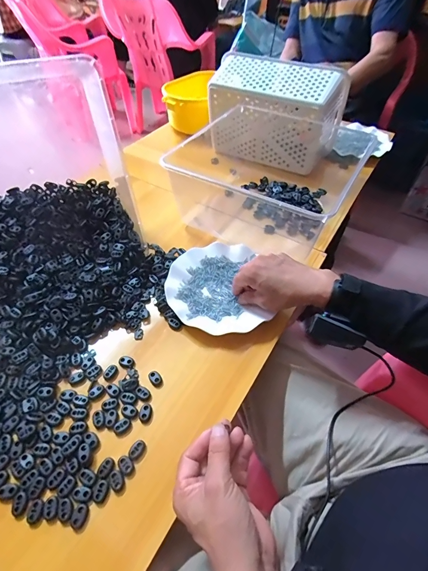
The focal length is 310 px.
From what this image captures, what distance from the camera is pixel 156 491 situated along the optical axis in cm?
34.6

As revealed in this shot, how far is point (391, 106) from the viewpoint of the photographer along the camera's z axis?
1.182 m

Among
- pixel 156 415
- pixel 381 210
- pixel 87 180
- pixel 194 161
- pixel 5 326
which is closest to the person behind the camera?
pixel 156 415

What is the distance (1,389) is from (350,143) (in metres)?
0.909

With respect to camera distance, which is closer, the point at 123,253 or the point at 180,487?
the point at 180,487

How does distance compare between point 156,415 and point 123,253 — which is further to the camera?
point 123,253

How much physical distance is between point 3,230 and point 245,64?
23.85 inches

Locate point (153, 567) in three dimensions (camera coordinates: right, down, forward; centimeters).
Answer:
(-6.2, 28.8, 31.3)

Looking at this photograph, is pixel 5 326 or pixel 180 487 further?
pixel 5 326

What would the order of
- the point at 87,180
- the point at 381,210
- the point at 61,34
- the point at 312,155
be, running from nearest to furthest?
1. the point at 87,180
2. the point at 312,155
3. the point at 381,210
4. the point at 61,34

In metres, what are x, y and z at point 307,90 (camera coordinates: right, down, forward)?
(0.188, -0.393, 0.620)

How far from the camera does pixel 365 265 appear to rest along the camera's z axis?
1346 millimetres

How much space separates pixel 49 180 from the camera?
1.807 feet

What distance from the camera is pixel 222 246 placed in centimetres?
55.5

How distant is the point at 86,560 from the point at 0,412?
20.1 cm

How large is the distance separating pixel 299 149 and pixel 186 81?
40.1cm

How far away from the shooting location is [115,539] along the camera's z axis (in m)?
0.316

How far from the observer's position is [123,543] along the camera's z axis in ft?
1.035

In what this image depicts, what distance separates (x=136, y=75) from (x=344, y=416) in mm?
2029

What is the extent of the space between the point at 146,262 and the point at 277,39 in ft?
4.502

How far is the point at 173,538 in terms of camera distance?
1.086 feet

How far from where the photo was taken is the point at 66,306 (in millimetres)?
461

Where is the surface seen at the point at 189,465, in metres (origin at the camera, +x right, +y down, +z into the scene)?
(-0.025, 0.189, 0.322)
